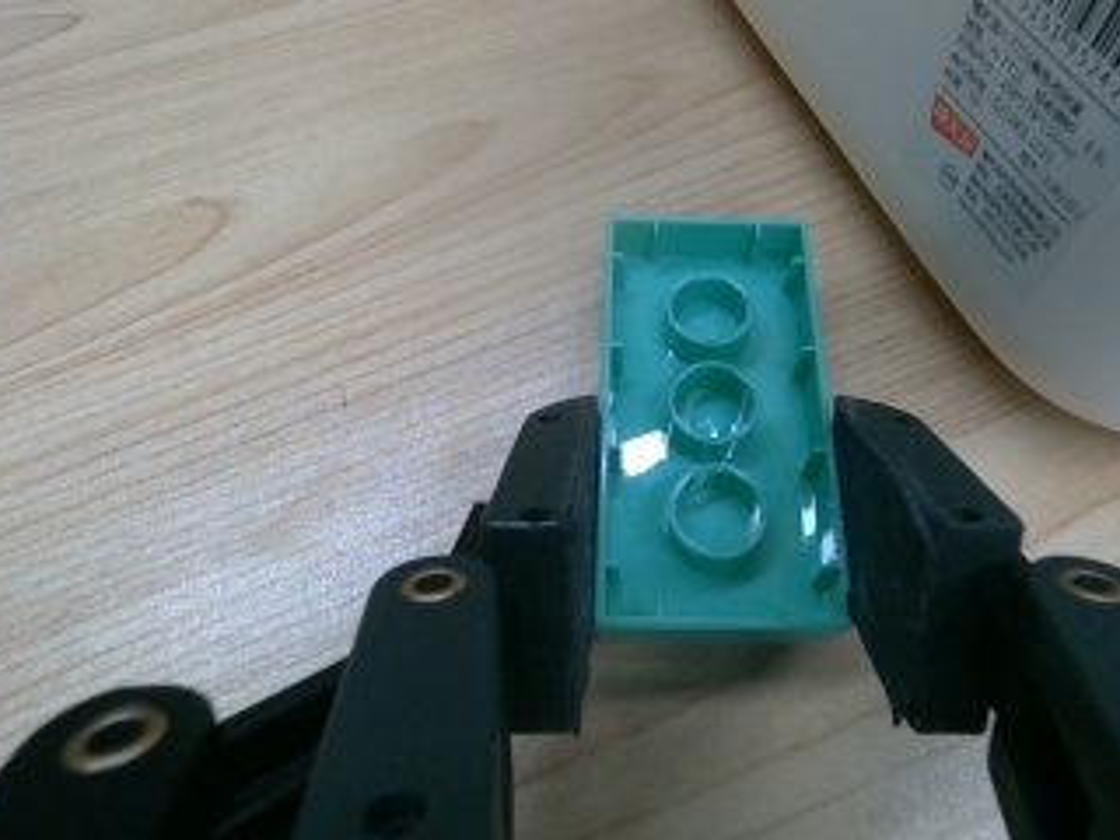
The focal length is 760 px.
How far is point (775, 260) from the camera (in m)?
0.114
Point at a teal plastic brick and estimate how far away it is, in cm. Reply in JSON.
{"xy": [719, 512], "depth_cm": 9.2}
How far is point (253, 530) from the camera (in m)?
0.109
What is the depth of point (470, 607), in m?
0.067
